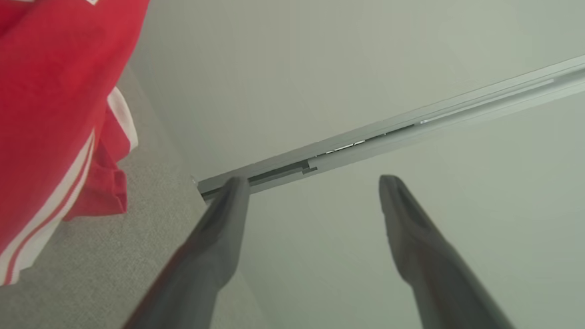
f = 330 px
closer to camera: point [11, 175] or point [395, 159]?
A: point [11, 175]
B: point [395, 159]
A
What is the depth value of point [65, 261]?
A: 32.1 centimeters
B: 12.1 centimeters
C: 7.4 centimeters
D: 19.7 centimeters
D
Estimate the camera's range to point [481, 245].
A: 75.7 centimeters
B: 129.8 centimeters
A
Checking: how far is point [40, 75] from point [481, 245]?
A: 401.9 centimeters
B: 86.7 centimeters
C: 186.7 centimeters
B
